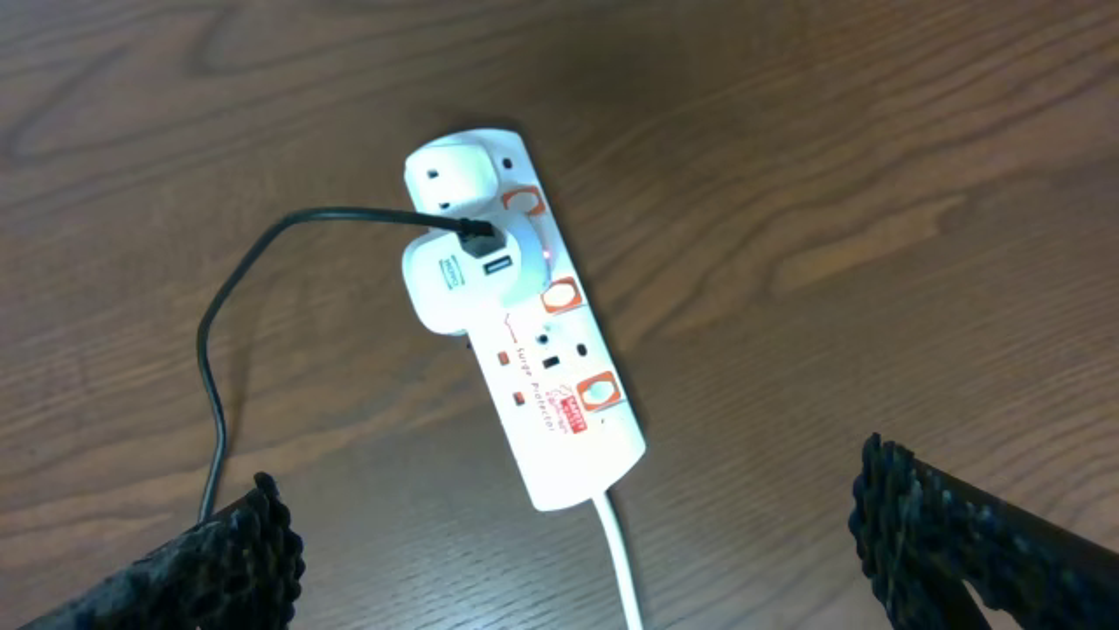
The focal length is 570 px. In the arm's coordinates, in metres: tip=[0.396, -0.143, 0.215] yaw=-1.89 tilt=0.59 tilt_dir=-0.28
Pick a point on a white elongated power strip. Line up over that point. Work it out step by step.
White elongated power strip: at (495, 291)
Spot straight below the gripper: (566, 444)
Offset right in the image ~ -0.034 m
Offset up in the image ~ 0.073 m
Image right, in the arm's axes = (cos(yaw), sin(yaw)) = (cos(-1.89), sin(-1.89)) = (-0.314, -0.949)
Image up, in the arm's axes = (-sin(yaw), cos(yaw)) = (0.949, -0.314)
Move = offset right * image right + offset up * image up = -0.034 * (-0.314, -0.949) + 0.073 * (0.949, -0.314) = (0.080, 0.009) m
Target = tip + move = (0.396, -0.143) + (0.080, 0.009) = (0.476, -0.134) m
Distance to move = sqrt(0.080**2 + 0.009**2) = 0.081 m
Lined up before moving (within 0.02 m)? 0.081 >= 0.02, so no
